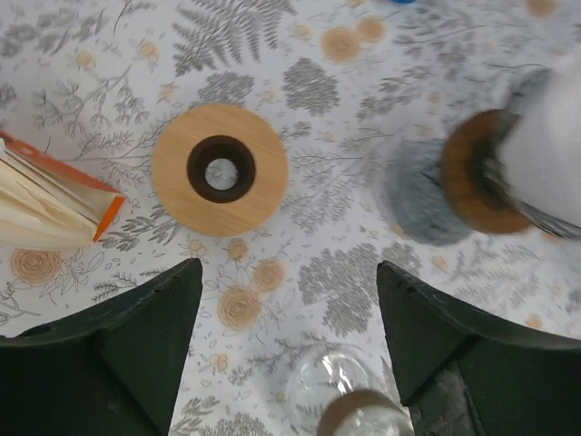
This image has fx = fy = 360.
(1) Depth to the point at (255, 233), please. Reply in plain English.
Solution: 343 millimeters.
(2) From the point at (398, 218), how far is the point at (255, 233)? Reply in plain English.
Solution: About 142 millimeters apart.
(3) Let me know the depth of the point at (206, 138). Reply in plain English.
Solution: It's roughly 315 millimeters from the lens.
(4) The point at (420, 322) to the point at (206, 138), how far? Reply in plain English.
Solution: approx 264 millimeters
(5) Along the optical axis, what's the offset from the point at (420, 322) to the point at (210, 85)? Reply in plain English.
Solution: It's 247 millimeters deeper.
